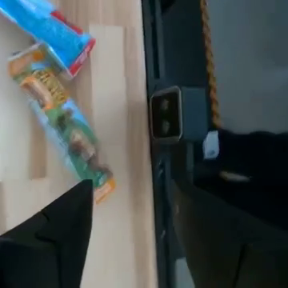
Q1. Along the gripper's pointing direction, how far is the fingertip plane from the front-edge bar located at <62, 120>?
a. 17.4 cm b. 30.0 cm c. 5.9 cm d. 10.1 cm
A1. d

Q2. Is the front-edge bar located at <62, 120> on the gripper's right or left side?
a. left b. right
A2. a

